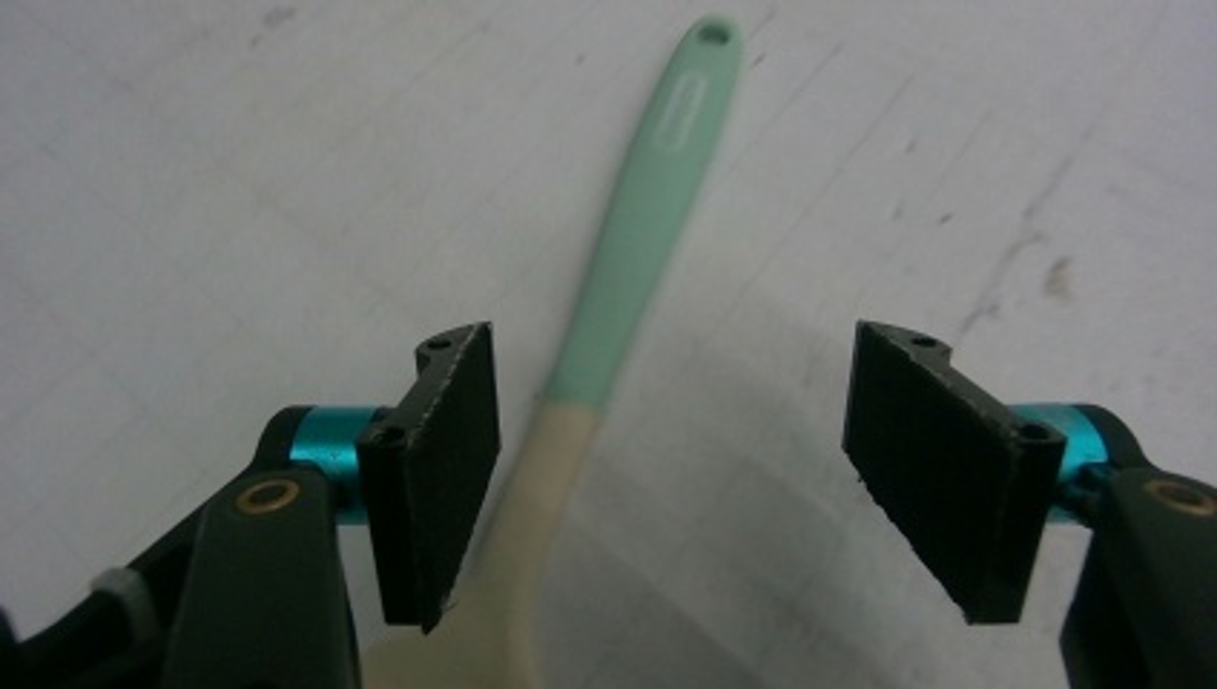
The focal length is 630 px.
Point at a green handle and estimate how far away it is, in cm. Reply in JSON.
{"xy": [670, 153], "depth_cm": 14.4}
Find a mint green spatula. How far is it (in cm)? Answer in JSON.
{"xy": [475, 653], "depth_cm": 10.6}
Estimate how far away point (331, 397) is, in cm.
12.3
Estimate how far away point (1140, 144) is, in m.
0.14
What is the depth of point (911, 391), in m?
0.08
